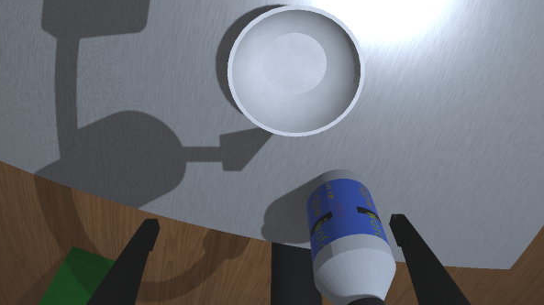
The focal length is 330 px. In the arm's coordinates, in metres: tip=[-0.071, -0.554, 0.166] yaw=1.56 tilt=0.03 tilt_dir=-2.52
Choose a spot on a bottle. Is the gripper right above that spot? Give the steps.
Bottle: at (349, 251)
Spot straight below the gripper: (275, 105)
Offset right in the picture ≈ 0.048 m
Offset up in the picture ≈ -0.066 m
Picture right, in the arm's axes = (cos(yaw), sin(yaw)) = (cos(1.56), sin(1.56)) = (0.011, 1.000)
Picture up, in the arm's axes = (-sin(yaw), cos(yaw)) = (-1.000, 0.011)
Move = offset right * picture right + offset up * picture up = 0.048 * (0.011, 1.000) + (-0.066) * (-1.000, 0.011) = (0.067, 0.047) m
Goal = tip + move = (-0.071, -0.554) + (0.067, 0.047) = (-0.004, -0.507) m
Distance to move = sqrt(0.067^2 + 0.047^2) = 0.082 m
Lined up (within 0.02 m)? 0.082 >= 0.02, so no
